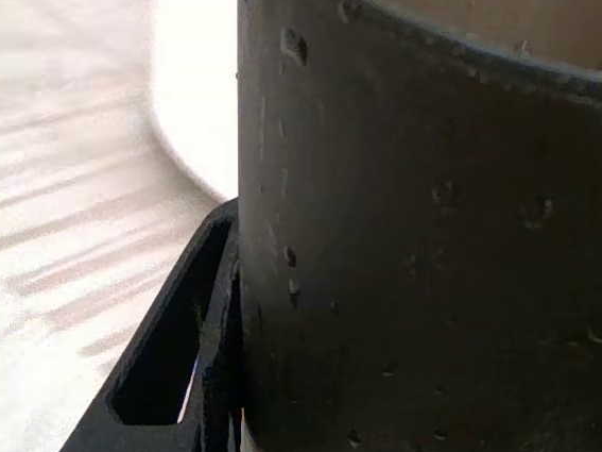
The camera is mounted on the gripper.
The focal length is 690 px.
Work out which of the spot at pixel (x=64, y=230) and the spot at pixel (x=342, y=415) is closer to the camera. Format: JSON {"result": "spot at pixel (x=342, y=415)"}
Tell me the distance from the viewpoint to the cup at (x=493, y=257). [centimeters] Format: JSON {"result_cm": 5.5}
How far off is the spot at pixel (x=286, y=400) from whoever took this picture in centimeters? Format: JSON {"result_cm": 8.3}
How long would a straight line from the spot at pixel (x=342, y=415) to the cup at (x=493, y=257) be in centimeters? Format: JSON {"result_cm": 3.0}
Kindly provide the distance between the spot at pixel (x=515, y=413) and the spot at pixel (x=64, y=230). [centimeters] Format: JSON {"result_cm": 25.3}
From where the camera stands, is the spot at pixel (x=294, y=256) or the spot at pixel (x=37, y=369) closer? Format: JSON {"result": "spot at pixel (x=294, y=256)"}
